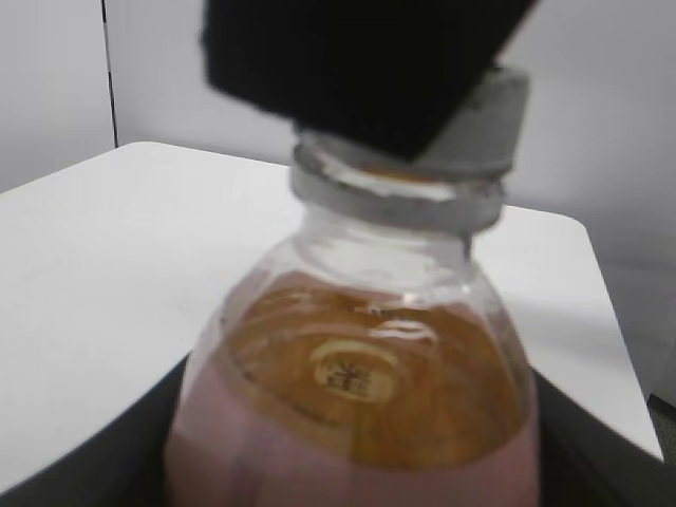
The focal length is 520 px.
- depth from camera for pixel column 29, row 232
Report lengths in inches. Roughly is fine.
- 17 inches
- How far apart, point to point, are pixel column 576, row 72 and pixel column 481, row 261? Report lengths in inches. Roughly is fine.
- 9 inches
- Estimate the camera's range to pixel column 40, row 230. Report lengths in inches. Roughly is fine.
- 17 inches
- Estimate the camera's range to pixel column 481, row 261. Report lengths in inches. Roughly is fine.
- 18 inches
